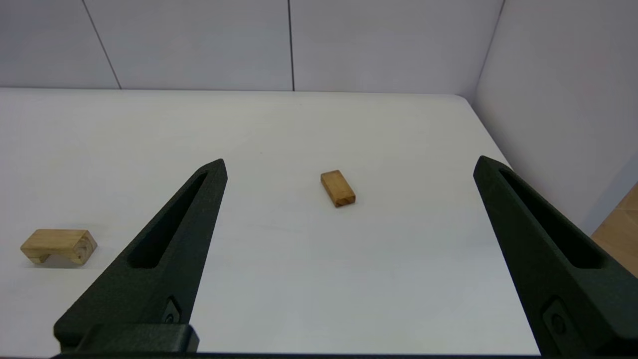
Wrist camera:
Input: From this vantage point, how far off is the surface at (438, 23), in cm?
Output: 60.7 cm
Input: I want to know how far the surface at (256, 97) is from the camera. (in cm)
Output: 70.6 cm
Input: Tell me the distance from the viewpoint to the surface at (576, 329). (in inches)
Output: 2.9 in
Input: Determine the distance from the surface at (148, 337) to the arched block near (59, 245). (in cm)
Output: 38.9 cm
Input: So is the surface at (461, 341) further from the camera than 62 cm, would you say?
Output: No
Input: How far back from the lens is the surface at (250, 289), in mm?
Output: 342 mm
